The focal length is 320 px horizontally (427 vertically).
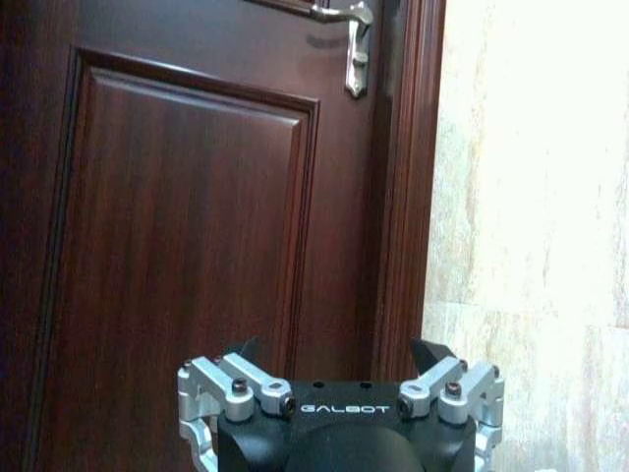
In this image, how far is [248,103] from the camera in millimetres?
590

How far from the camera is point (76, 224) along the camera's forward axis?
53.5 centimetres

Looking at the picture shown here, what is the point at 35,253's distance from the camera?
522mm

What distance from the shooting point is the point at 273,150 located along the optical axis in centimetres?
59.7

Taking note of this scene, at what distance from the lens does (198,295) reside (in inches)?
22.37

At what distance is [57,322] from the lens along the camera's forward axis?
0.528 m

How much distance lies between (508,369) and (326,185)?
0.402m

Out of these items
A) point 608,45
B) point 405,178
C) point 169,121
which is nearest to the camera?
point 405,178

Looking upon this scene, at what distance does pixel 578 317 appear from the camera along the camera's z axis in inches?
22.96

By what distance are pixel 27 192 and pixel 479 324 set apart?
764 mm

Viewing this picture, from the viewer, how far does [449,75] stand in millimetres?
555

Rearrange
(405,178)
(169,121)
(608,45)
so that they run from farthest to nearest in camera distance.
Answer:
(608,45), (169,121), (405,178)

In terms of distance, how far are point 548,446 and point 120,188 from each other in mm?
816

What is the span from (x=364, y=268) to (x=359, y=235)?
0.051 meters

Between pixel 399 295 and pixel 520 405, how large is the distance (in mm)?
270

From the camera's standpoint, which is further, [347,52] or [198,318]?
[347,52]

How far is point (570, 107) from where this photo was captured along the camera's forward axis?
23.41 inches

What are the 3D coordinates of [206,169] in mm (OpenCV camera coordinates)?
(-199, -96, 575)

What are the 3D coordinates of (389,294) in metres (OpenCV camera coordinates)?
(0.114, 0.064, 0.518)

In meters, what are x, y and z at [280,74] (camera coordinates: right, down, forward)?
(-0.071, -0.234, 0.602)

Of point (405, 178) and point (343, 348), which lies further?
point (343, 348)

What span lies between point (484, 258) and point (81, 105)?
2.333 ft
